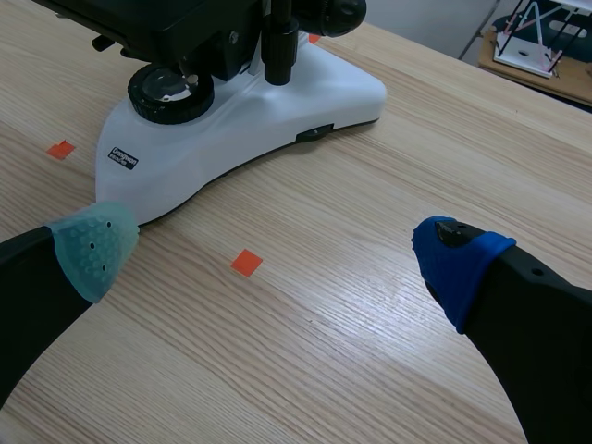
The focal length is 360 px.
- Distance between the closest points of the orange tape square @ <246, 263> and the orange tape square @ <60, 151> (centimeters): 19.5
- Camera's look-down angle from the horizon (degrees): 60
